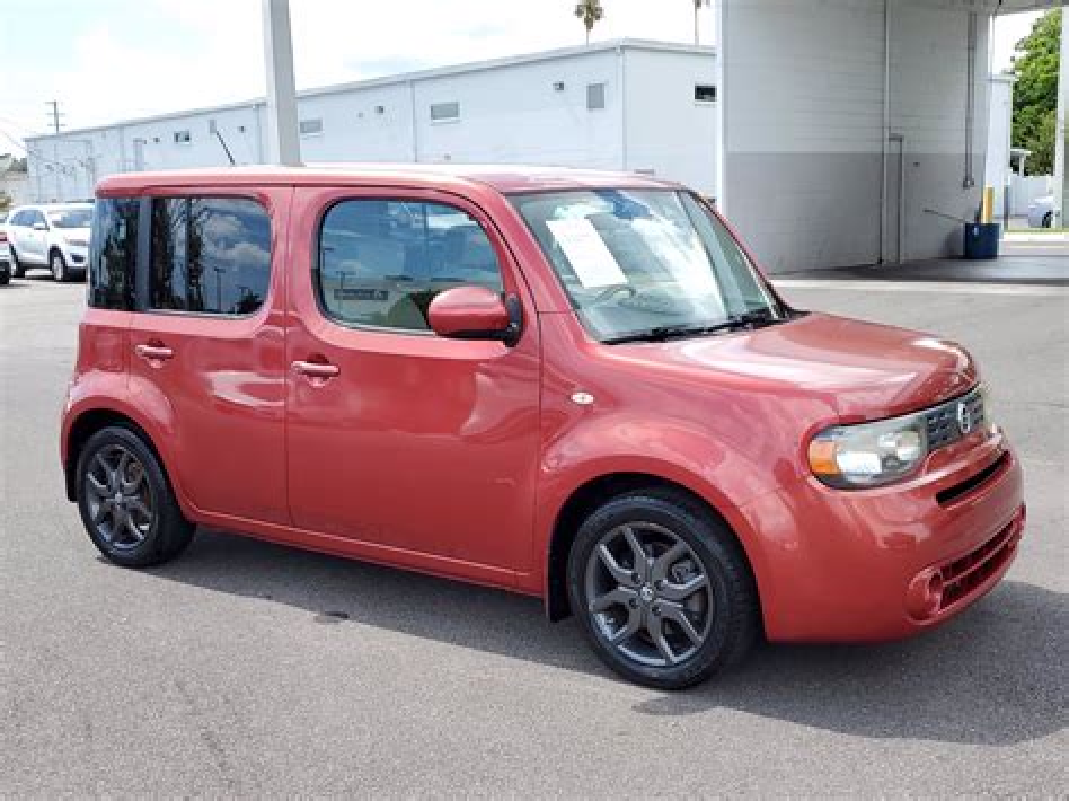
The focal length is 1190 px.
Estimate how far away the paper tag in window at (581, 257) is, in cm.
443.8
